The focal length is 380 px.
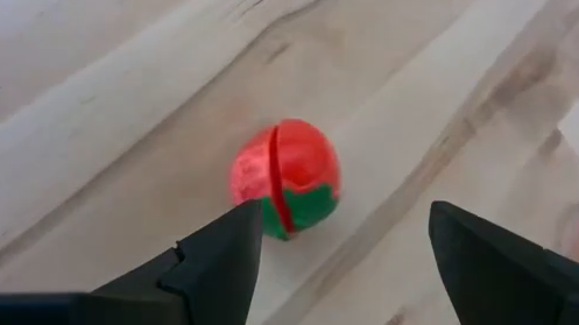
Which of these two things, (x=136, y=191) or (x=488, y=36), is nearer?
(x=136, y=191)

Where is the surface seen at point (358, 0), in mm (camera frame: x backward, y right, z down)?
(-190, 36, -84)

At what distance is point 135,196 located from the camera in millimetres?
161

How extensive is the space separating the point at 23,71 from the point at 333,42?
13.4cm

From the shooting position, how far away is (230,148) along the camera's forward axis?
17.1 centimetres

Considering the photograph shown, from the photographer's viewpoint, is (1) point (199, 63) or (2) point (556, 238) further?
(2) point (556, 238)

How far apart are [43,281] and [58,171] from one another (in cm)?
4.2

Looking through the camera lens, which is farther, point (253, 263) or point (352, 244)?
point (352, 244)

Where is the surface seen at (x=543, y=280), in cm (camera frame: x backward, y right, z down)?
(-6.1, 4.2, 2.0)

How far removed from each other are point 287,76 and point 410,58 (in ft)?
0.226

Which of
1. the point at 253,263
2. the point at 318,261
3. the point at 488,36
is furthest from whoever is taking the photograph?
the point at 488,36

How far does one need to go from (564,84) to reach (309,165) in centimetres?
18.8

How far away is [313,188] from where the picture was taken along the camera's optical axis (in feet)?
0.447

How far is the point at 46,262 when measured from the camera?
0.152 m

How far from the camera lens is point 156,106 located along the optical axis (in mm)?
165

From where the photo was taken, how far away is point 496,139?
20.4cm

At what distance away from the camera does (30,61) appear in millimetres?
155

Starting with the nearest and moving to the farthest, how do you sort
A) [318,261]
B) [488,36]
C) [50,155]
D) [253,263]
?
[253,263]
[50,155]
[318,261]
[488,36]

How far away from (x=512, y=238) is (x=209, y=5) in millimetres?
155

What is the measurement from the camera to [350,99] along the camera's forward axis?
0.185 metres

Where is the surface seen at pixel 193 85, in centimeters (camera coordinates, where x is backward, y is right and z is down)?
(-16.9, -4.2, -3.4)

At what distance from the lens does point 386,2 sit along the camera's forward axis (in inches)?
7.63
